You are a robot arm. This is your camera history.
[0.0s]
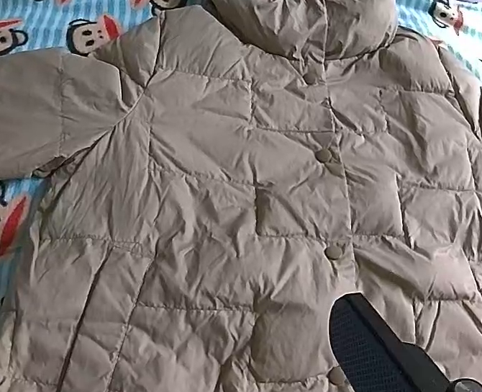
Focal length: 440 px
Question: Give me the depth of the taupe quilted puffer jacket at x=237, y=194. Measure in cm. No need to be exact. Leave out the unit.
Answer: 34

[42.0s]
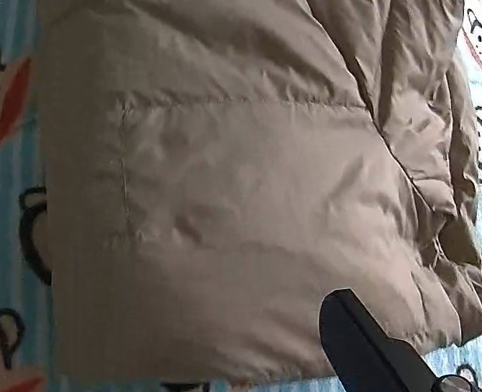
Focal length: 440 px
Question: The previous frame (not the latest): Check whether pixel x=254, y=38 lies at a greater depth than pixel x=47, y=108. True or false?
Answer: true

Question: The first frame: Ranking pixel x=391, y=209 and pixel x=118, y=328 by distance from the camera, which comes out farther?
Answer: pixel x=391, y=209

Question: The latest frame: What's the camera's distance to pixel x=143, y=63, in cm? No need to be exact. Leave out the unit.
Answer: 20

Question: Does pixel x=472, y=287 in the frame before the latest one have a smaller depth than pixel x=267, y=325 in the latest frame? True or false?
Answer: false

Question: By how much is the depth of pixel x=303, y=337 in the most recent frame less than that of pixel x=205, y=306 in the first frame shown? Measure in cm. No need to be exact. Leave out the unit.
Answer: 11

